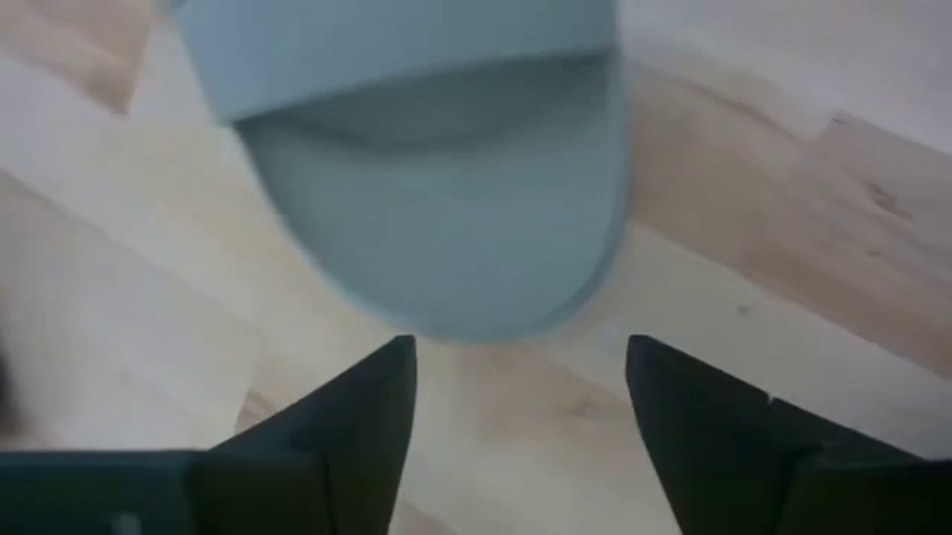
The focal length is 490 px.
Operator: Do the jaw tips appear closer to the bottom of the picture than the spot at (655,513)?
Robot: no
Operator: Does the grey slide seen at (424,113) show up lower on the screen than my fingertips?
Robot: no
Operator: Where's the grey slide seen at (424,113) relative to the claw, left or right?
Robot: left
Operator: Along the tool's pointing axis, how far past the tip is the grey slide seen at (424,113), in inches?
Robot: 1.2
